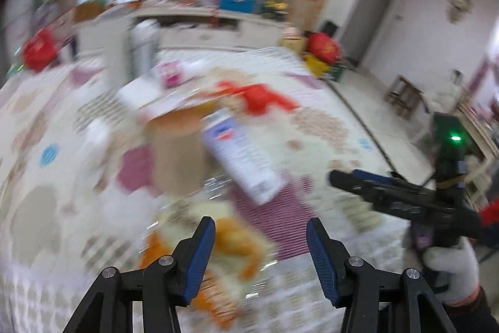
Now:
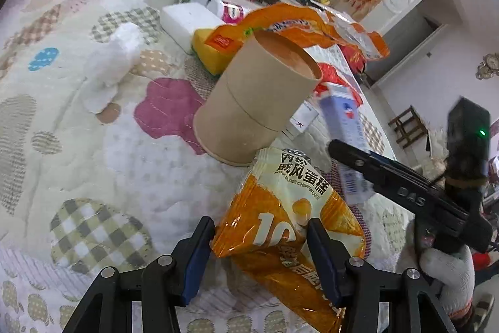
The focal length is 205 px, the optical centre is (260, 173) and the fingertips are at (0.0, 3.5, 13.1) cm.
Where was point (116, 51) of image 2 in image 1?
[92, 145]
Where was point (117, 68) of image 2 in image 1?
[97, 155]
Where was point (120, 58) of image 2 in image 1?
[97, 148]
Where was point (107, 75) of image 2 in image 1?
[93, 162]
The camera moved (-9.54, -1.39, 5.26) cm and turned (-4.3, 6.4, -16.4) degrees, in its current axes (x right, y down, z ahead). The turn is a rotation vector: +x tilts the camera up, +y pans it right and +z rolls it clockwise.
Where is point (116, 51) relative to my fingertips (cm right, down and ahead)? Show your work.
Same point in image 1: (92, 145)
Lens distortion: too large to triangulate
Depth ≈ 11.8 cm
Right of the camera ≈ -12.3 cm
Down from the camera ≈ -10.4 cm
Offset = (right, down, depth) − fingertips = (-12.3, -10.4, 11.8) − (0.0, 3.5, 13.1) = (-12.3, -13.9, -1.3) cm
Is that point where the fingertips would close? no
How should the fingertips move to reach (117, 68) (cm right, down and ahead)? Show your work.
Same point in image 1: (97, 155)
Lens distortion: too large to triangulate
Depth ≈ 12.2 cm
Right of the camera ≈ -11.9 cm
Down from the camera ≈ -8.8 cm
Offset = (right, down, depth) − fingertips = (-11.9, -8.8, 12.2) − (0.0, 3.5, 13.1) = (-11.9, -12.3, -0.9) cm
Is that point where the fingertips would close? no
